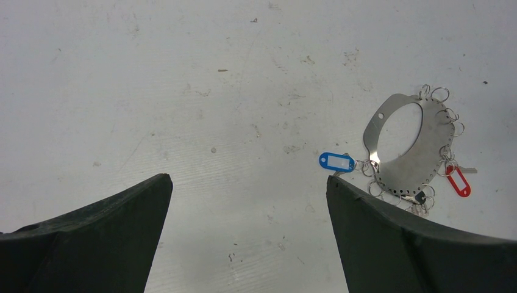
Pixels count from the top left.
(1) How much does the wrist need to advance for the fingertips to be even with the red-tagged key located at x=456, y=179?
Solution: about 5.0 inches
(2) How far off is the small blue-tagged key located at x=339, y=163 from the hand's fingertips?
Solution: about 9.2 inches
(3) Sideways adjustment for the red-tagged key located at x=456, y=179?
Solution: 11.6 inches right
